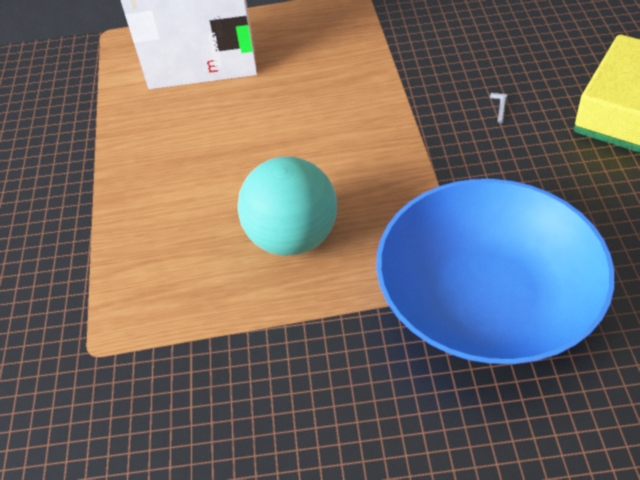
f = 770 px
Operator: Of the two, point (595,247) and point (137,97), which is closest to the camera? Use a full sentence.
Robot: Looking at point (595,247) and point (137,97), the camera sits closer to point (595,247).
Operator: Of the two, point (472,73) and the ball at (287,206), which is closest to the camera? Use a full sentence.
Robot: Looking at point (472,73) and the ball at (287,206), the camera sits closer to the ball at (287,206).
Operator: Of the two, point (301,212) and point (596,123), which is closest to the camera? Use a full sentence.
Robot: Looking at point (301,212) and point (596,123), the camera sits closer to point (301,212).
